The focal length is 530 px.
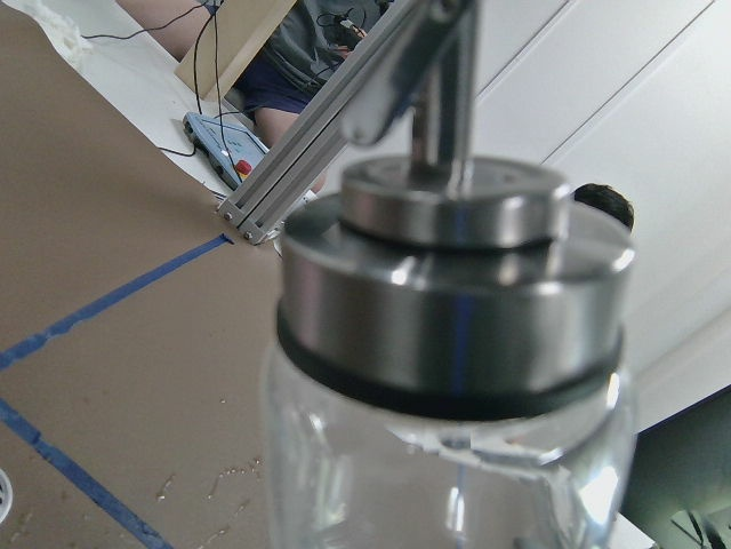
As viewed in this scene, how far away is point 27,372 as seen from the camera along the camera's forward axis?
0.320 meters

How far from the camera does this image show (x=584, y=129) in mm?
2267

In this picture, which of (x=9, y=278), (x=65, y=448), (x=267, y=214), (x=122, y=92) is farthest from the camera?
(x=122, y=92)

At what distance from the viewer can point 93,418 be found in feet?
1.082

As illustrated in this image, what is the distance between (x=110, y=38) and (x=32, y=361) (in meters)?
0.994

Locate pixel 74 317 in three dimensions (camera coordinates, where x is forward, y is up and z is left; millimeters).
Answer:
(375, -32, 207)

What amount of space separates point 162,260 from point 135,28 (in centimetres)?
101.7

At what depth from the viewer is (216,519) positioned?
1.121 ft

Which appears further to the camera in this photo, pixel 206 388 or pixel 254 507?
pixel 206 388

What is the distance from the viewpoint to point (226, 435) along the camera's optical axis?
0.401 meters

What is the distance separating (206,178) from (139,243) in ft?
1.559

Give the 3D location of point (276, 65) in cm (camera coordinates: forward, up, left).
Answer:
(155.6, 60.9, 26.5)

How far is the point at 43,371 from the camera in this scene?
0.327m

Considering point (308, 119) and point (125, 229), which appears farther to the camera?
point (308, 119)

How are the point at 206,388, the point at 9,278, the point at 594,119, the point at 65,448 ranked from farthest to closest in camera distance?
the point at 594,119, the point at 206,388, the point at 9,278, the point at 65,448

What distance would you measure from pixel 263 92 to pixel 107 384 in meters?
1.356

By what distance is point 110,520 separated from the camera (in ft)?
0.958

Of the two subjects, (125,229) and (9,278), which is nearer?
(9,278)

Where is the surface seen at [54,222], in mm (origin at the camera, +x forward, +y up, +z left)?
(428, 41, 254)

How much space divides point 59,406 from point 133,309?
0.382 ft

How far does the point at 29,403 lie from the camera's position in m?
0.306

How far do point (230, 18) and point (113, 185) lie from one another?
2.634 ft

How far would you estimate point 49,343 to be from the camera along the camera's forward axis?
34.5 cm
